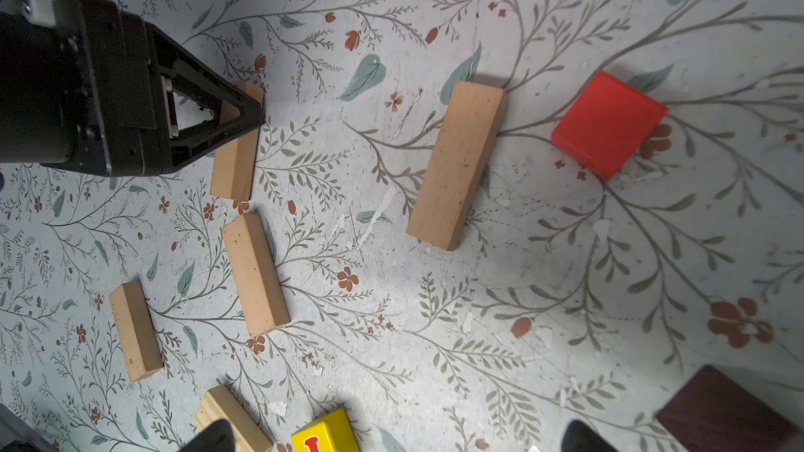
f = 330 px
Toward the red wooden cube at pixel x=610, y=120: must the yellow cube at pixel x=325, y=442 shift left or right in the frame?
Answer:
Right
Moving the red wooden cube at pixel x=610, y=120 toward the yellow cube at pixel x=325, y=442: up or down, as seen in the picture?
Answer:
Down
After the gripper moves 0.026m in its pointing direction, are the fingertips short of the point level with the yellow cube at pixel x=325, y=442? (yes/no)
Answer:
Yes
